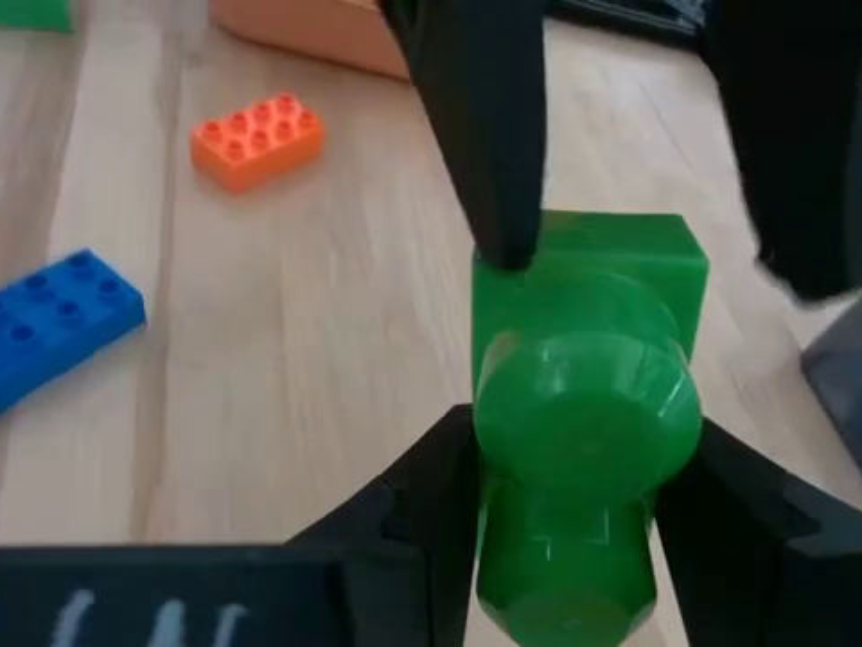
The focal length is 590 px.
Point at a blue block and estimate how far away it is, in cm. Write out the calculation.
Location: (31, 331)
Endpoints: (6, 286), (60, 372)
Size in the image = √((60 − 6)² + (372 − 286)²) = 102 px
Actual size ≈ 3.6 cm
Distance = focal length × actual size / size in the image = 590 × 3.6 / 102 = 20.8 cm
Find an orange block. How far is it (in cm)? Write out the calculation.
Location: (263, 141)
Endpoints: (196, 167), (319, 120)
Size in the image = √((319 − 196)² + (167 − 120)²) = 132 px
Actual size ≈ 6.8 cm
Distance = focal length × actual size / size in the image = 590 × 6.8 / 132 = 30.4 cm
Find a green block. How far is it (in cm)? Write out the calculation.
Location: (586, 324)
Endpoints: (476, 429), (701, 429)
Size in the image = 701 − 476 = 225 px
Actual size ≈ 2.8 cm
Distance = focal length × actual size / size in the image = 590 × 2.8 / 225 = 7.3 cm
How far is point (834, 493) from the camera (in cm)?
32.6
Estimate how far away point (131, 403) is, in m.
0.22
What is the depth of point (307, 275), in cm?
28.6
